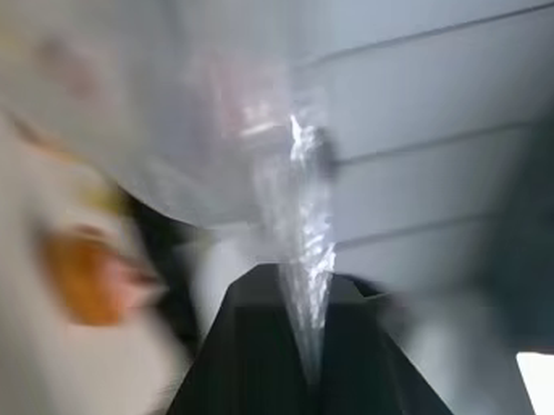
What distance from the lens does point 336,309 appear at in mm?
75

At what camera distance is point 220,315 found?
7.4cm

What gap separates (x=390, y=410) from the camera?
6.4 centimetres

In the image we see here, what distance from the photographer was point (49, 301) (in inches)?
12.91

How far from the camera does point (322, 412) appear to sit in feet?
0.21
